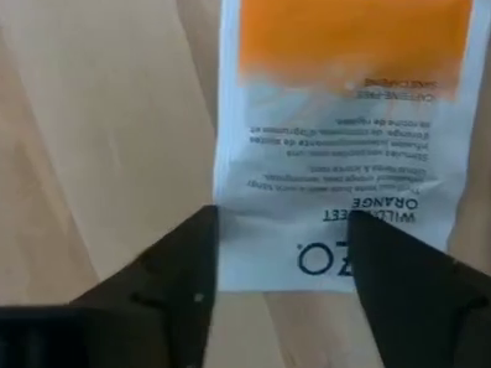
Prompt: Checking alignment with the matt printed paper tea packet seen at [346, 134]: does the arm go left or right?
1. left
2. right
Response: 2

